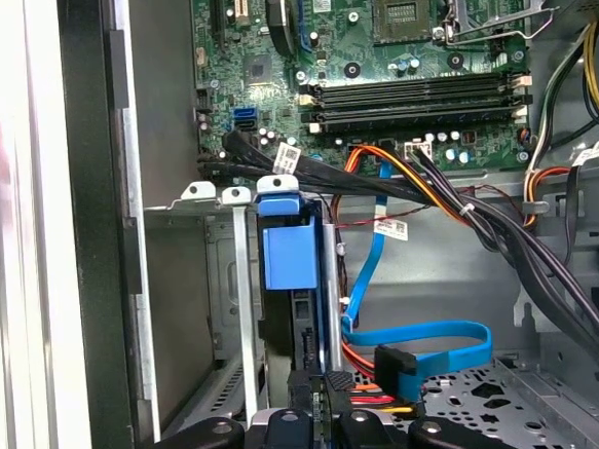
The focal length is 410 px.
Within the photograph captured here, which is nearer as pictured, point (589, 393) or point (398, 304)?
point (589, 393)

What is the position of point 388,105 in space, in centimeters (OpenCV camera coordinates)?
(6.6, -8.7, 30.2)

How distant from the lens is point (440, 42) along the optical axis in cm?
30.4

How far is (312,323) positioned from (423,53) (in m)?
0.230

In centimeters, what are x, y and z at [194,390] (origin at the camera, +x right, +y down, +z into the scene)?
(-6.9, 11.0, 26.5)

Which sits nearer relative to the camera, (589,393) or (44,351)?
(589,393)

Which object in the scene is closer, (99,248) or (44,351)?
(99,248)

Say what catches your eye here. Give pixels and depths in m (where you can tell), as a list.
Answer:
- disk (292, 257): 0.172 m
- flat blue ribbon cable (438, 330)
- green motherboard (376, 43): 0.306 m

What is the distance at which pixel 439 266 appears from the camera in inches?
12.76

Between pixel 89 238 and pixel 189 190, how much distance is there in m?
0.044

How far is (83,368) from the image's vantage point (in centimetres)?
16.4

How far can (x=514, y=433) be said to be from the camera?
21.9 cm

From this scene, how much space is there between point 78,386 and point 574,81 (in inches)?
18.57

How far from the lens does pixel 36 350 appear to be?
354 mm

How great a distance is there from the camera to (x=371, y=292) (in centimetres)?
32.9

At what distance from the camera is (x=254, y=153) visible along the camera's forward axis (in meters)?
0.253

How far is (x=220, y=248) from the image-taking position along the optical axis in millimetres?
333

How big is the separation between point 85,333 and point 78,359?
0.229 meters
